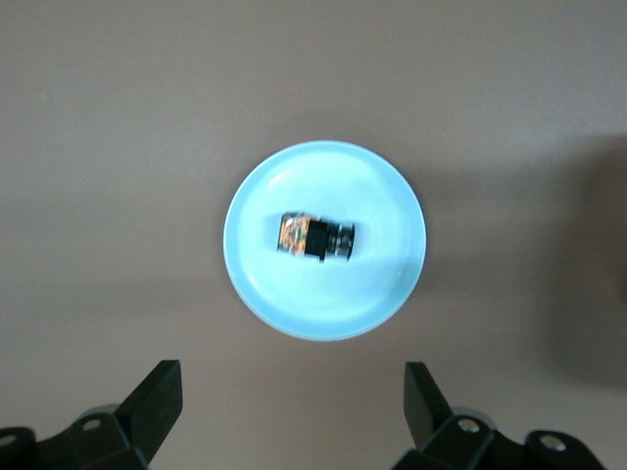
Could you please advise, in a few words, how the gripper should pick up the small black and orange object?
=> Grip it gently by its sides
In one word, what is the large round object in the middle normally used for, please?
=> Serving
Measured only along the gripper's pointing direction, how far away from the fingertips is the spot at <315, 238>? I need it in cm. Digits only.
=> 17.4
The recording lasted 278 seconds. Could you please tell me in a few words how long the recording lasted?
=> 278 seconds
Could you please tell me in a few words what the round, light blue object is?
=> A shallow plate
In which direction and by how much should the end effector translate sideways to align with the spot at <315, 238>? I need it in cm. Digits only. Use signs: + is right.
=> 0.9
